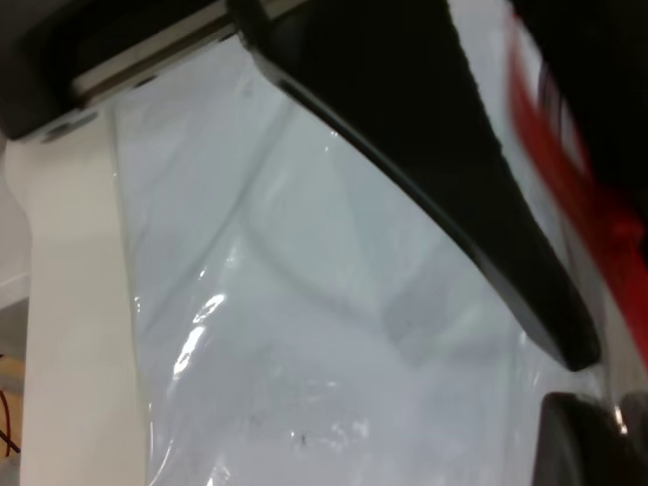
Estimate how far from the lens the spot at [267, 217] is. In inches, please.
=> 12.1 inches.
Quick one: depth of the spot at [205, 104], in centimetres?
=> 35.7 centimetres.
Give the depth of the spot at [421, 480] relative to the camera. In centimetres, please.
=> 23.0 centimetres.
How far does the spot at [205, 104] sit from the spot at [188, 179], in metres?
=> 0.042 metres.
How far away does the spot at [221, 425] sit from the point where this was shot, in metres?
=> 0.278 metres.
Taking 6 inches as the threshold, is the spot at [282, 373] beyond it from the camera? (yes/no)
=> Yes.
